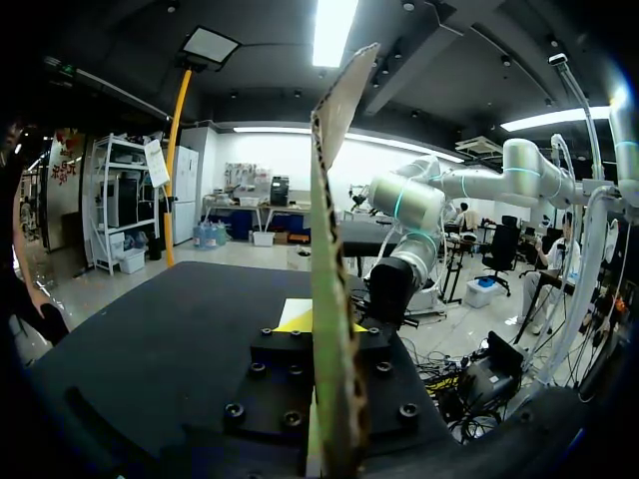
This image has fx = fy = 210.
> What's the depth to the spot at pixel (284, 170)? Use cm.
Approximately 473.8 cm.
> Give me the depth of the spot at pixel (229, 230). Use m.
Approximately 4.320 m.
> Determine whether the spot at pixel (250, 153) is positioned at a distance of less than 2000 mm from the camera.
No.
